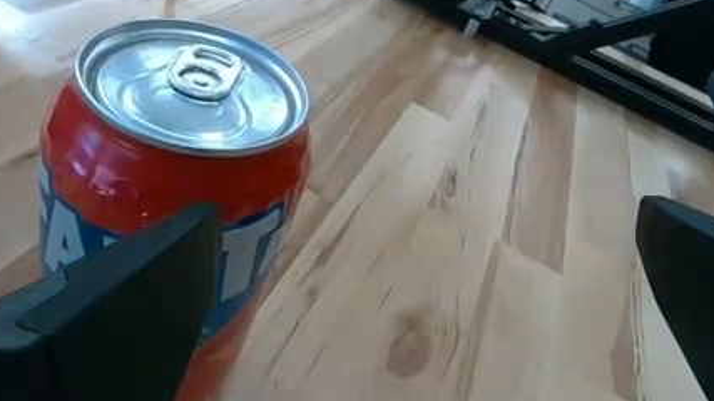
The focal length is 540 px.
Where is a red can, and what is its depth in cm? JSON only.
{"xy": [173, 131], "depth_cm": 11.6}
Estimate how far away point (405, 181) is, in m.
0.338
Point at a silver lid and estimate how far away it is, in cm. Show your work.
Pixel: (184, 84)
Endpoints: (76, 61), (306, 113)
Span in pixels = sqrt((306 - 76)**2 + (113 - 61)**2) = 236 px
Real span ~ 5.4 cm
Depth = focal length * real span / span in pixels = 540 * 5.4 / 236 = 12.4 cm
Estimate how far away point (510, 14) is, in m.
0.593
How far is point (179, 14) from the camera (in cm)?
39.7
